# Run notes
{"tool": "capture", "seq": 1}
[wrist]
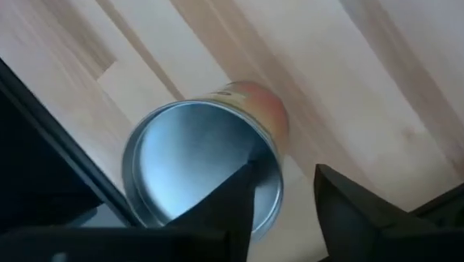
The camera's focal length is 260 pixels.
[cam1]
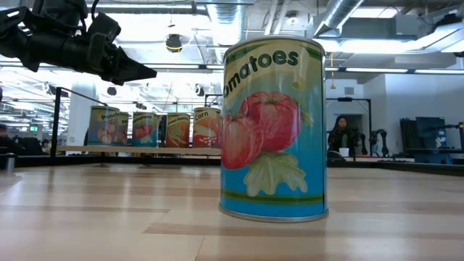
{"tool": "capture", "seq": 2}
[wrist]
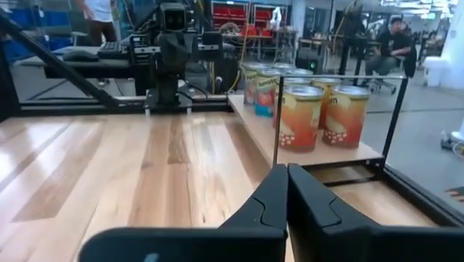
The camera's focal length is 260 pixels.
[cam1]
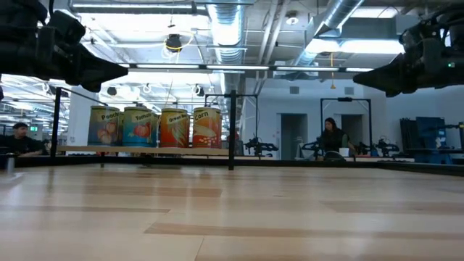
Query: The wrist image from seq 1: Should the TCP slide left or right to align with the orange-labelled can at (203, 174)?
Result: left
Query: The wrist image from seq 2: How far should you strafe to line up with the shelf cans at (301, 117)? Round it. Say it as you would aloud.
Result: six centimetres right
